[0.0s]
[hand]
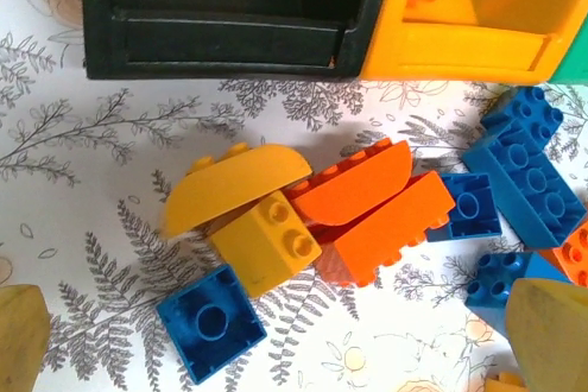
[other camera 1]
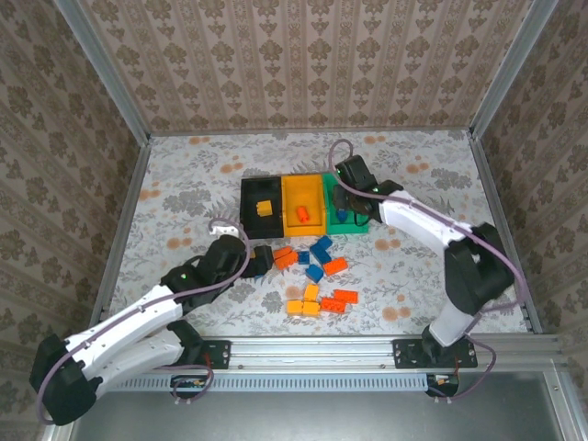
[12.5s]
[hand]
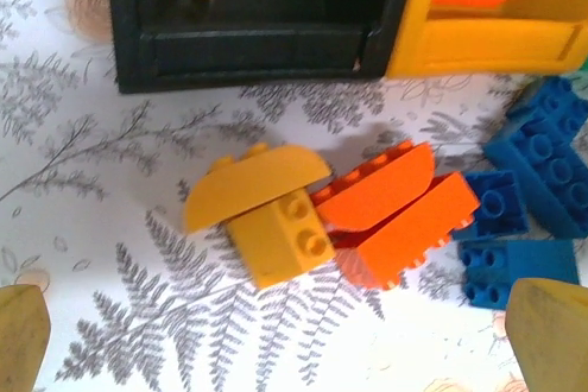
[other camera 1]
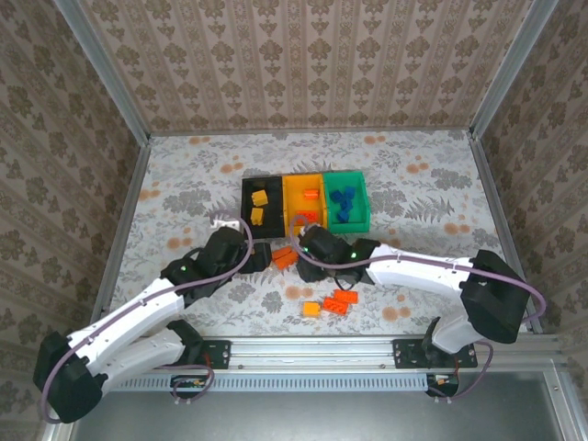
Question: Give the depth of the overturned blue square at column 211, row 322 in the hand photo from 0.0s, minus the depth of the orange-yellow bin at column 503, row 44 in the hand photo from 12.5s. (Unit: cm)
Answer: -5.2 centimetres

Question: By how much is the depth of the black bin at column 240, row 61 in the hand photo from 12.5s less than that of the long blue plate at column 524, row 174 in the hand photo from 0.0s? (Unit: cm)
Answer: 4.9 centimetres

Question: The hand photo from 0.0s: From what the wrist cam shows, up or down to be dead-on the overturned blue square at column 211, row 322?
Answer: down

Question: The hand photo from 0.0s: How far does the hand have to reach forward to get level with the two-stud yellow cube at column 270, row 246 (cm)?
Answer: 7.5 centimetres

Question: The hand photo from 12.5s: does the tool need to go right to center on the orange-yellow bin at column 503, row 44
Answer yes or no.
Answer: yes

